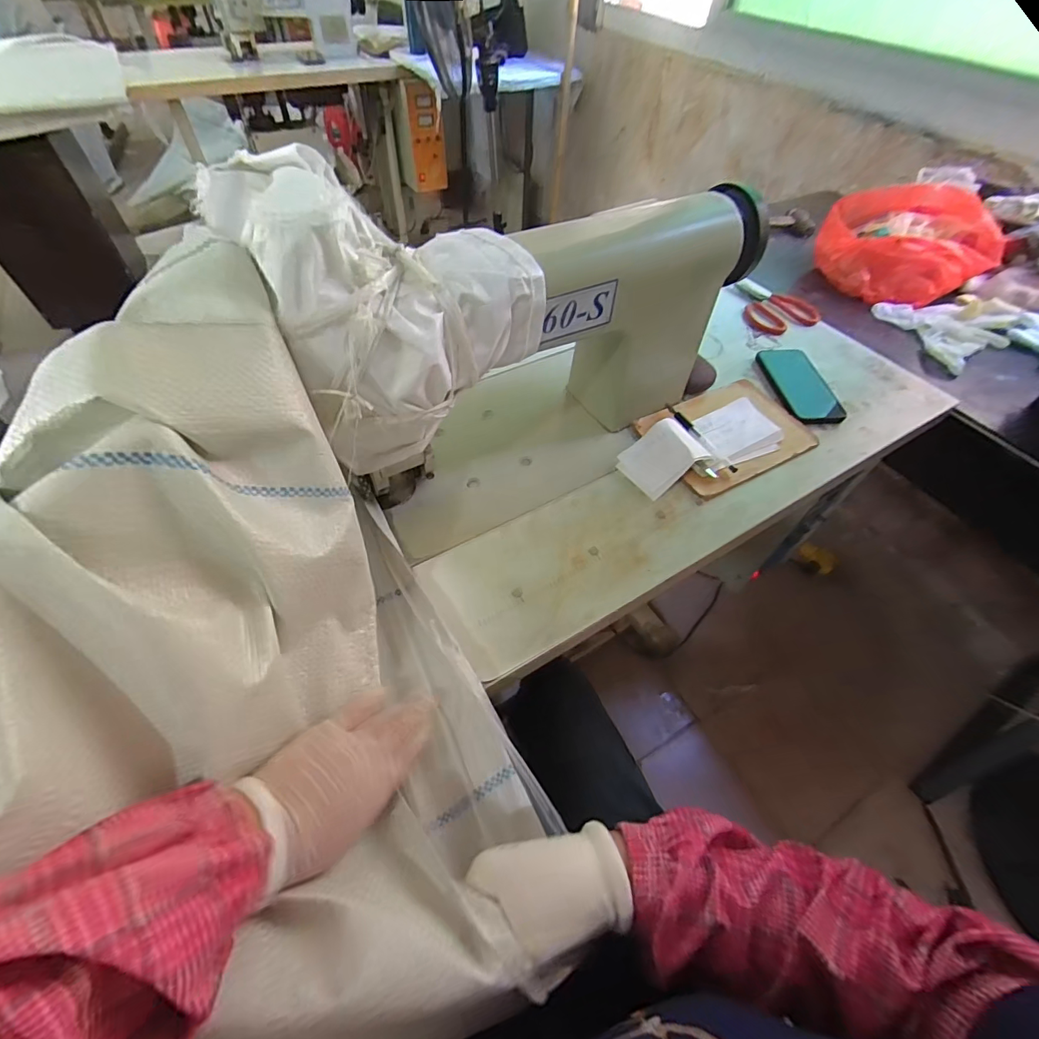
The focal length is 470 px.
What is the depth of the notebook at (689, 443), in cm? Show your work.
Edges: (621, 473), (769, 417)
Real size ~ 20.1 cm
Size in pixels = sqrt((769 - 621)**2 + (473 - 417)**2) = 158 px
Depth = focal length * real size / size in pixels = 470 * 20.1 / 158 = 59.8 cm
